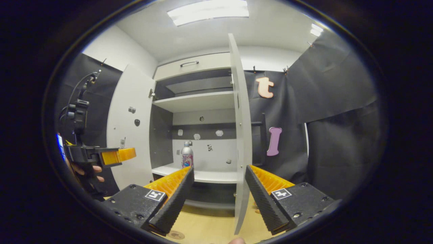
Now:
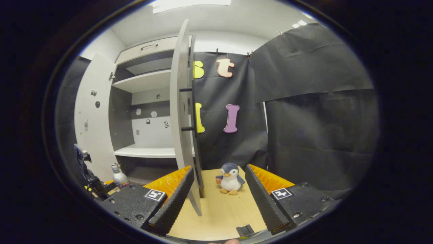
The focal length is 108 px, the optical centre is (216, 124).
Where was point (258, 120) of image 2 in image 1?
[300, 142]
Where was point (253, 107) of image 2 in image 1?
[295, 129]
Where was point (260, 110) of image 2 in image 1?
[301, 132]
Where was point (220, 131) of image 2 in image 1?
[262, 154]
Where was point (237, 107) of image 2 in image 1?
[280, 129]
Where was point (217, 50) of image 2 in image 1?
[254, 68]
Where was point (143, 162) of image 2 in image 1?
hidden
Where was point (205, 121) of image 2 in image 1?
hidden
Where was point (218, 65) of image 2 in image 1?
[258, 85]
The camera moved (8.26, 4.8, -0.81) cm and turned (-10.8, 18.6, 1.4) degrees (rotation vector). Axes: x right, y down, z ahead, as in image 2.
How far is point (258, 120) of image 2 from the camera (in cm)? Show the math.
Same point in image 1: (300, 142)
Lens distortion: too large to triangulate
Depth by eye ≈ 110.5 cm
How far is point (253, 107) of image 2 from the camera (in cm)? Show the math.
Same point in image 1: (295, 129)
Lens distortion: too large to triangulate
Depth by eye ≈ 109.7 cm
